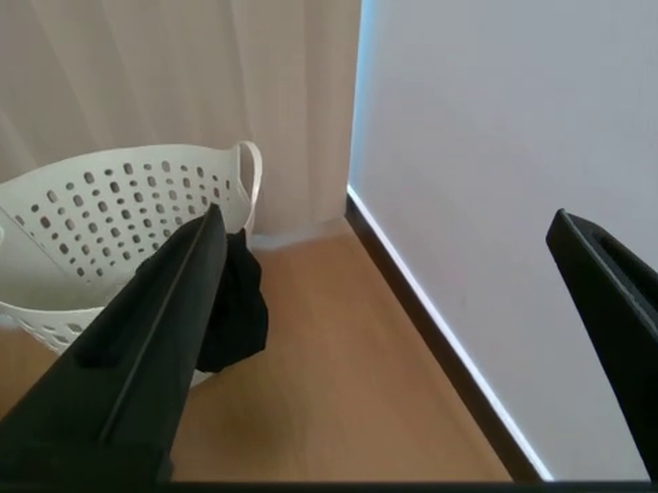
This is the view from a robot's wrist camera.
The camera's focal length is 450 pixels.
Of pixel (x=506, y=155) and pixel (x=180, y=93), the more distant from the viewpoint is pixel (x=180, y=93).
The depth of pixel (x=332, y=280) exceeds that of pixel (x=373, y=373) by 16.2 centimeters.
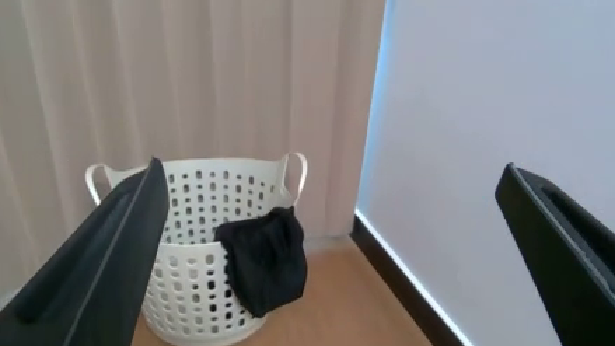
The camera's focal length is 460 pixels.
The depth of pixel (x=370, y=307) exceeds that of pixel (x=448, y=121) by 21.2 centimeters.
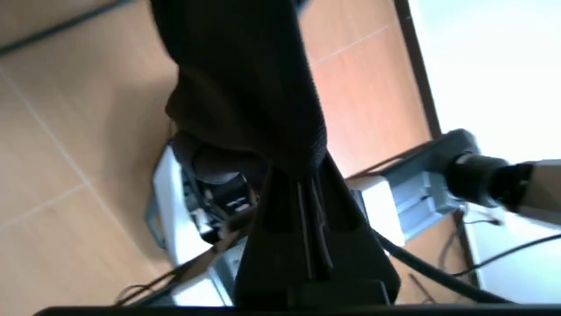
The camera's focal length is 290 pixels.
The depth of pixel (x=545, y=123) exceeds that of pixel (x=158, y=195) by 23.1 centimeters.
